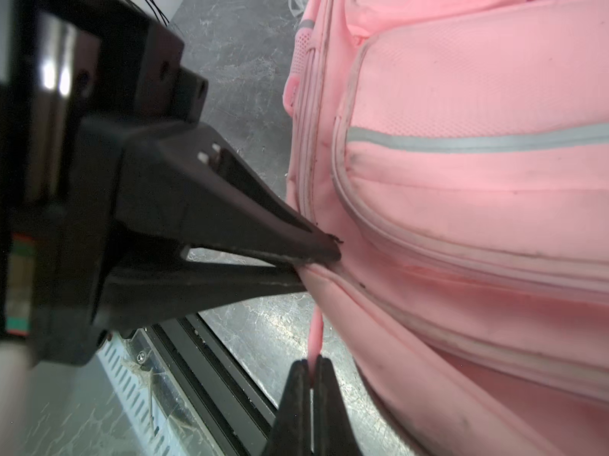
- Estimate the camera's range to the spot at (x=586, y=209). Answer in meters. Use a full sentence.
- The camera is separated from the spot at (x=586, y=209) by 0.086 meters.
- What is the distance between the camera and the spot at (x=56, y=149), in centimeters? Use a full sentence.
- The distance from the camera to the spot at (x=56, y=149) is 6.1 centimeters.
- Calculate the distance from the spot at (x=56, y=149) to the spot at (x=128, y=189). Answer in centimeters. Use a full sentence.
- The straight-line distance between the spot at (x=56, y=149) and the spot at (x=128, y=189) is 1.9 centimeters.
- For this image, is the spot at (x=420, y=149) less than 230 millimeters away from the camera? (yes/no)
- yes
